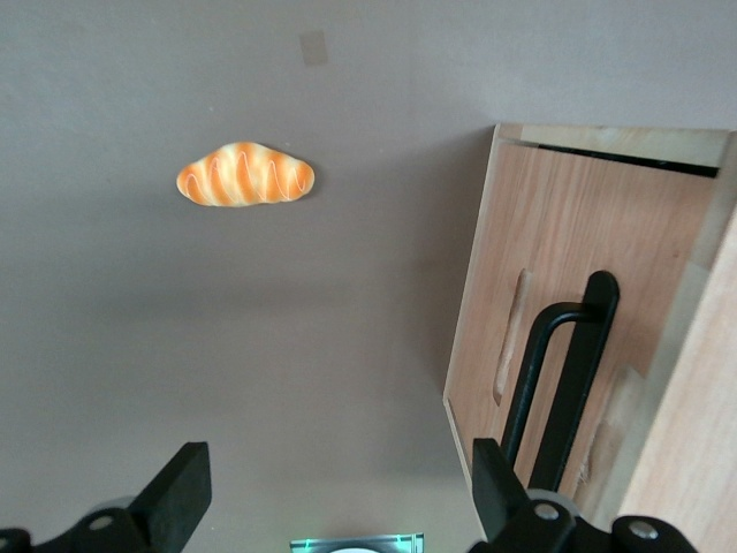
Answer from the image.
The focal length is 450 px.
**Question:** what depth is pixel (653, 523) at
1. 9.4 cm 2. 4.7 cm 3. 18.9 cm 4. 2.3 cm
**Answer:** 1

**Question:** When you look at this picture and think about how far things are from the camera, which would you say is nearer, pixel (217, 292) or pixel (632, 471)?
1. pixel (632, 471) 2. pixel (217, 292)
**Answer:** 1

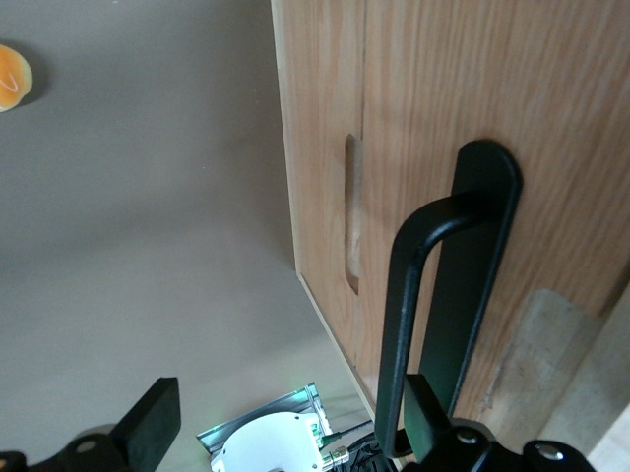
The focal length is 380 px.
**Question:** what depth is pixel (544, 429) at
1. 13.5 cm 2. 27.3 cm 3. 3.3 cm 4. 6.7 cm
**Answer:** 1

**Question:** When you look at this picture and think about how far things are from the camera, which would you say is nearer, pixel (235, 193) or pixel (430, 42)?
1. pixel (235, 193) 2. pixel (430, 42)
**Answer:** 2

